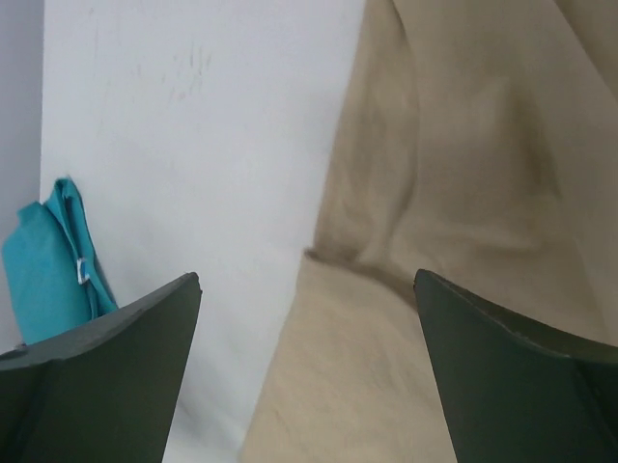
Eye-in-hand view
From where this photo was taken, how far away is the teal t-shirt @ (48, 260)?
Around 0.428 m.
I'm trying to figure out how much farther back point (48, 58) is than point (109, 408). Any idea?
About 0.341 m.
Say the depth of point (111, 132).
The camera is 0.367 m from point (111, 132).
